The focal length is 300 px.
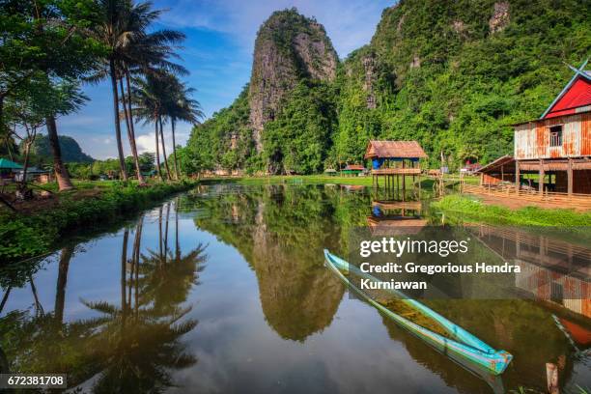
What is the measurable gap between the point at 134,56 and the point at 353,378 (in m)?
26.9

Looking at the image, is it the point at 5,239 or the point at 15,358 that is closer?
the point at 15,358

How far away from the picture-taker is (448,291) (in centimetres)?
799

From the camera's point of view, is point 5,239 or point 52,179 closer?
point 5,239

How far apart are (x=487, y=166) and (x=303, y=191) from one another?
831 inches

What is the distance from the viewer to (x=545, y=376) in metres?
4.67

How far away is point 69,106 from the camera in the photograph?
19.0 m

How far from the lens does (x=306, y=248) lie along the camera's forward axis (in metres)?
12.5

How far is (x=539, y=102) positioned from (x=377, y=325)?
182ft

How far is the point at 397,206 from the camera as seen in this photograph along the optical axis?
914 inches

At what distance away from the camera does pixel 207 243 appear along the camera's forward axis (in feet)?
44.9

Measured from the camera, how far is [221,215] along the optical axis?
830 inches

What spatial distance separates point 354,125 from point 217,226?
65773mm

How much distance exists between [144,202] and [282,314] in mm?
20326

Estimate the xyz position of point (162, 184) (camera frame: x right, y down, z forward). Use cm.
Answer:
(-1408, -128, 3189)

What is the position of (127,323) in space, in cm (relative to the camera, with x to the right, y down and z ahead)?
(-365, 276, 655)

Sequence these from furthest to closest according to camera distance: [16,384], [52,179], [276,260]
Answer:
1. [52,179]
2. [276,260]
3. [16,384]

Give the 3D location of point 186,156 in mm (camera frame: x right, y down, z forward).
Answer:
(-23522, -8677, 65125)

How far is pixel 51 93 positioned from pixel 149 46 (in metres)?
10.4

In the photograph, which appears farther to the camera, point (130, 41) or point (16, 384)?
point (130, 41)

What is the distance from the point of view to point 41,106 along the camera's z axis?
16.2m

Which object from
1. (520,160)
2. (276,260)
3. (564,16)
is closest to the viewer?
(276,260)

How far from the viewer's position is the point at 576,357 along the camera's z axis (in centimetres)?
508
